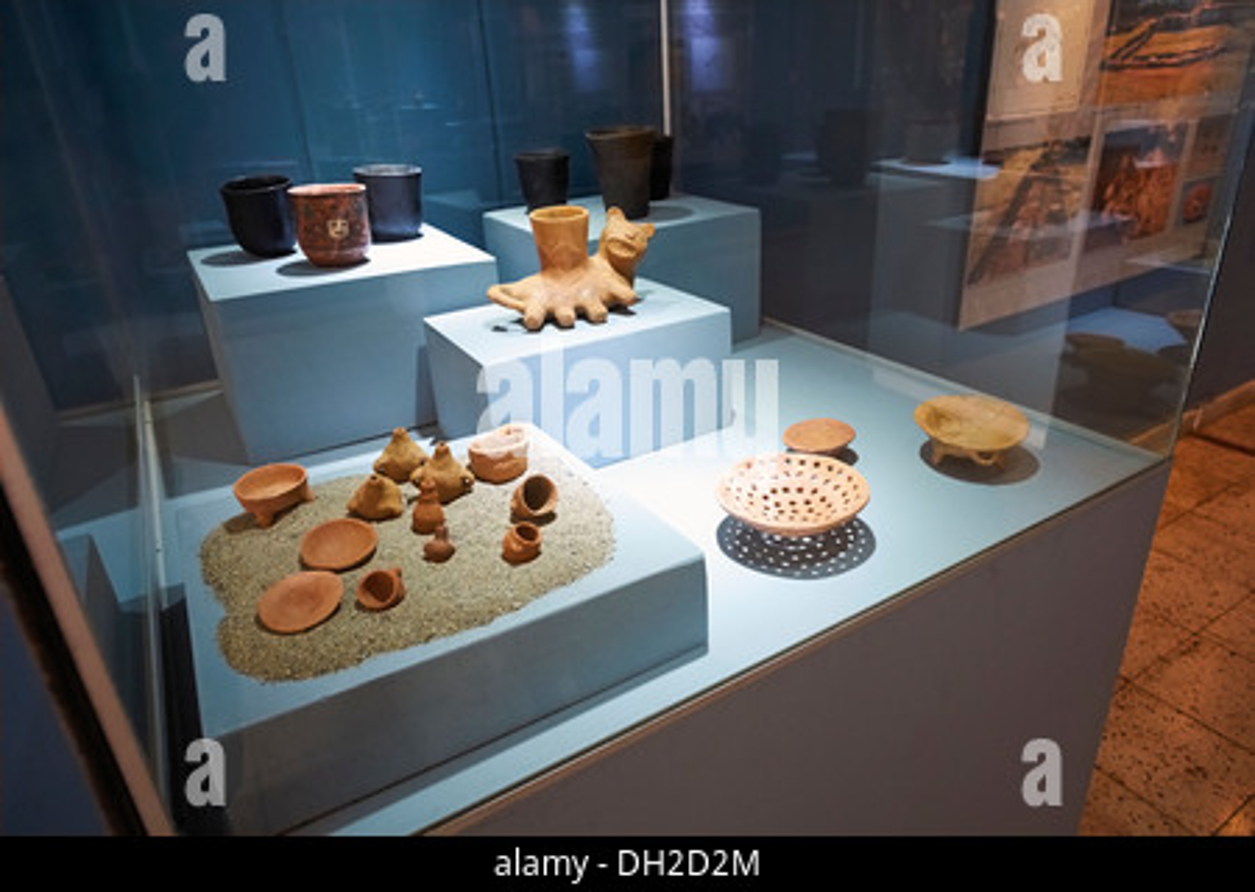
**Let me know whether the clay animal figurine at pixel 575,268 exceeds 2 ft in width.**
no

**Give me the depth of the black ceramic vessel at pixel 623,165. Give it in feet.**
6.8 ft

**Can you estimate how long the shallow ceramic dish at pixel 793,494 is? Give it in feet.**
0.7 ft

